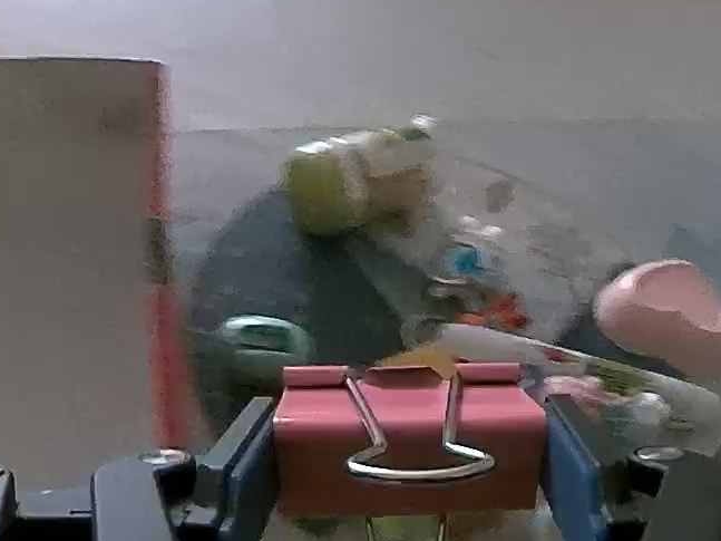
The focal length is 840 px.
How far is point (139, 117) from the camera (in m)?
0.339
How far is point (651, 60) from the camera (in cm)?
60.4
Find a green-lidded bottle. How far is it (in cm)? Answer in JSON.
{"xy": [359, 177], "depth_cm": 39.8}
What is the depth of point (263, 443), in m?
0.140
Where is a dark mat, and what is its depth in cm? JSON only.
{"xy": [286, 278], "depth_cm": 39.8}
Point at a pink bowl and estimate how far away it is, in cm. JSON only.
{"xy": [665, 311], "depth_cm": 40.3}
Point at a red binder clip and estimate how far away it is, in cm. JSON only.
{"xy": [409, 440], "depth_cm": 14.8}
